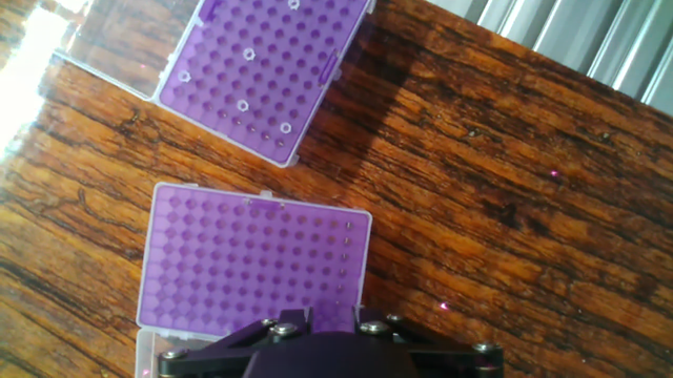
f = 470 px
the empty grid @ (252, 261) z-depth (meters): 0.272
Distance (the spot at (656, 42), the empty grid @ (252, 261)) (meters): 0.291
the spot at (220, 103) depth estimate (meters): 0.265
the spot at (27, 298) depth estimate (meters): 0.313
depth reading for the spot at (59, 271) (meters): 0.312
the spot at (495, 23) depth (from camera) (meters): 0.309
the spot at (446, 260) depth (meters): 0.309
